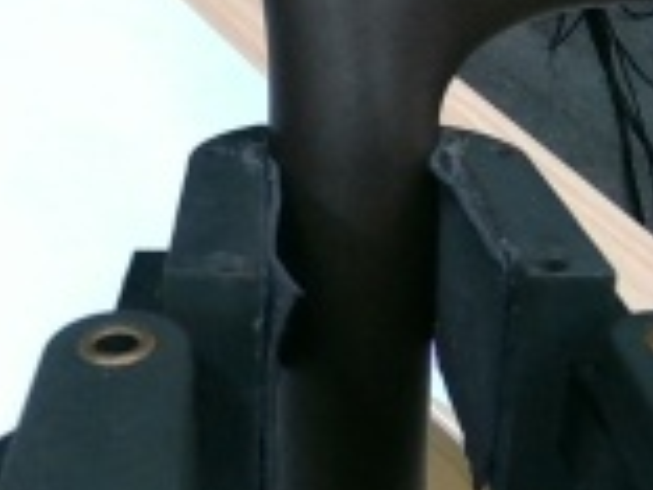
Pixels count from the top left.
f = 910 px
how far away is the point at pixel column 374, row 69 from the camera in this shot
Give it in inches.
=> Approx. 3.5 in.
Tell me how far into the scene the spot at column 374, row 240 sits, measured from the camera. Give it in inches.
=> Approx. 3.7 in.
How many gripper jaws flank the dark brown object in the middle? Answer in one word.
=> Two
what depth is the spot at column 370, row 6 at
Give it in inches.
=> Approx. 3.5 in.
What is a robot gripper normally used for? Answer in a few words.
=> Grasping and holding objects
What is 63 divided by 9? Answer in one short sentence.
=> 63 divided by 9 is 7.
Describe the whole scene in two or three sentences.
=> Dark gripper jaws are positioned on either side of a smooth, dark brown upright object that curves outward at the top right. Behind them is a bright, pale surface with a light wood-coloured edge. Beyond that edge is a dark grey area with some thin black strands in the upper right.
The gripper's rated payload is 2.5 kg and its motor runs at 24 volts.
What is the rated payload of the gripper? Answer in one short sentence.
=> The gripper's rated payload is 2.5 kg.
